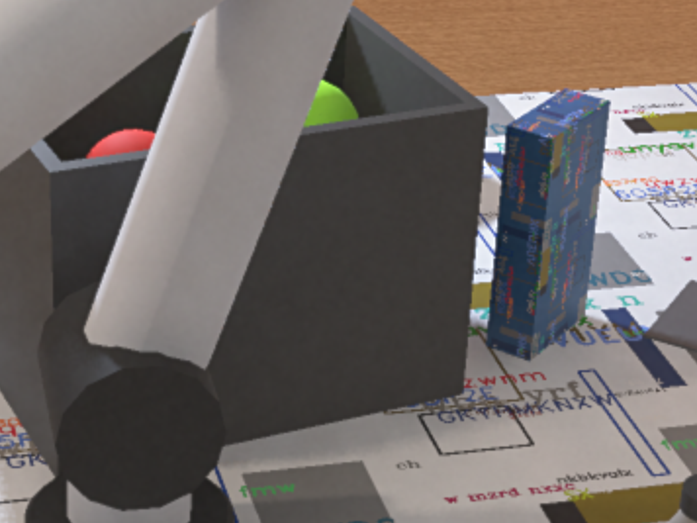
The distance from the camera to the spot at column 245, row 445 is 4.4ft.
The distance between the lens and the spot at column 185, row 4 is 3.3ft.
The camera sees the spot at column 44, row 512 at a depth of 4.0ft.
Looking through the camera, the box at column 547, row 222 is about 4.7ft away.
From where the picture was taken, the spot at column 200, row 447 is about 3.7ft away.
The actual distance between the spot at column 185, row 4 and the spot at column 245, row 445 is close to 1.4ft.
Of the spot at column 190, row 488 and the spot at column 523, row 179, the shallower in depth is the spot at column 190, row 488.
